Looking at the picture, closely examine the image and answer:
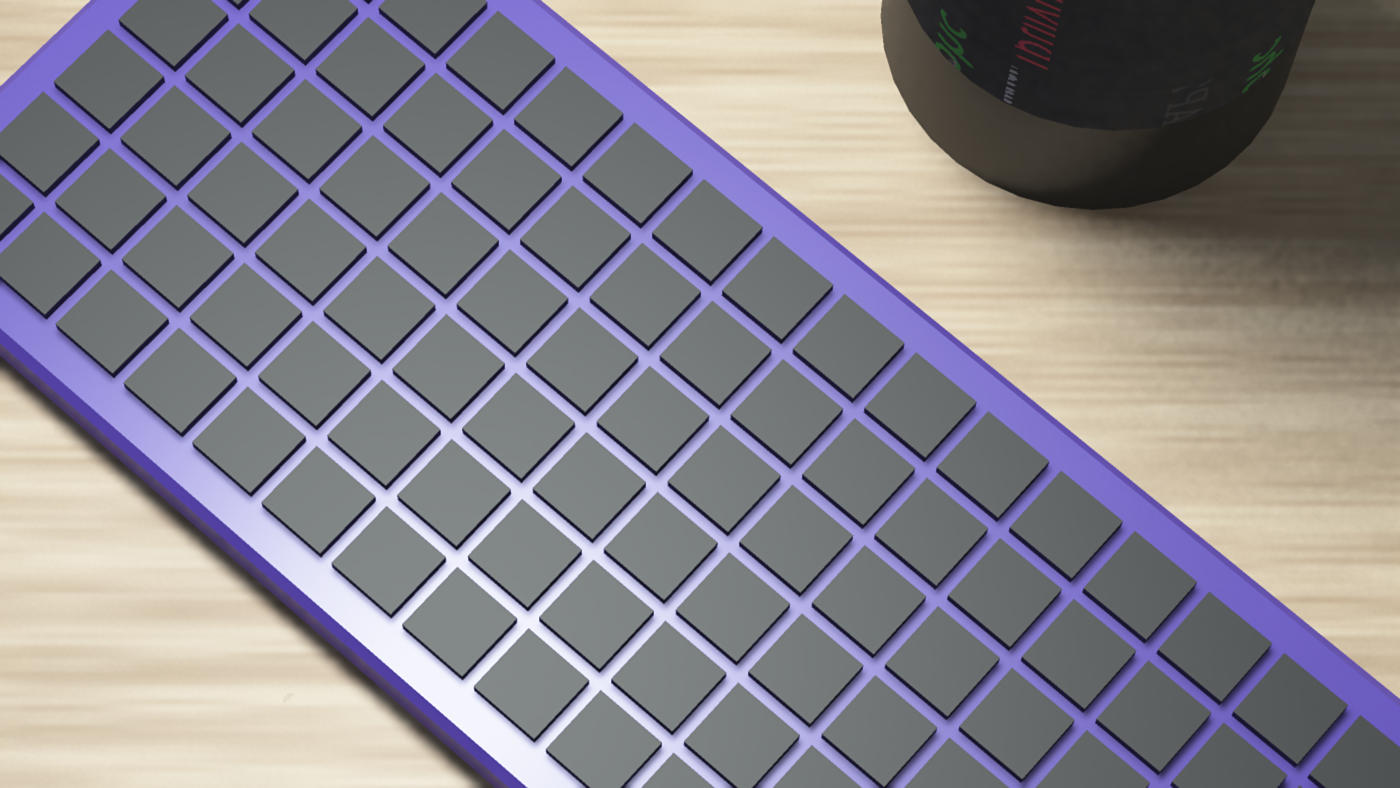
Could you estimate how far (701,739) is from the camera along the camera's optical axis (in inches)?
31.89

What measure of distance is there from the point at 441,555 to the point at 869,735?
0.09 meters

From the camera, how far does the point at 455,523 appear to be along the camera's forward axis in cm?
82.5

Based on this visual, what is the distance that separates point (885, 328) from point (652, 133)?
0.07 m

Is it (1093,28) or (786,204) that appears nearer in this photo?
(1093,28)

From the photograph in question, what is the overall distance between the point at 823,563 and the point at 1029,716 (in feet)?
0.17

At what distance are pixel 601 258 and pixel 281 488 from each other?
0.264ft

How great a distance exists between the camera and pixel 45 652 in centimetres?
83.1

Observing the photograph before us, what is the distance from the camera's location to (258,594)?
837 mm

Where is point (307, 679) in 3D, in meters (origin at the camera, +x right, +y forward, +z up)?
(-0.078, 0.830, -0.057)

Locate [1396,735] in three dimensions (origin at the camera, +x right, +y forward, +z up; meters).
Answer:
(0.136, 0.816, -0.067)

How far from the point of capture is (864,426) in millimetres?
834

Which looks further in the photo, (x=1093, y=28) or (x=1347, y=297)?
(x=1347, y=297)

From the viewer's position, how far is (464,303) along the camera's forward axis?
841 millimetres

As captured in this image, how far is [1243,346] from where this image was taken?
860 millimetres

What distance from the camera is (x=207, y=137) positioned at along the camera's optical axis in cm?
85.3

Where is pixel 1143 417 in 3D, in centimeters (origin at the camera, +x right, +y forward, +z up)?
(9.1, 85.4, -0.5)

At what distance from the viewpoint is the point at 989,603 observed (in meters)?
0.82

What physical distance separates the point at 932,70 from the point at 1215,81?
2.42 inches

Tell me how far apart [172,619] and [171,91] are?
0.360 feet
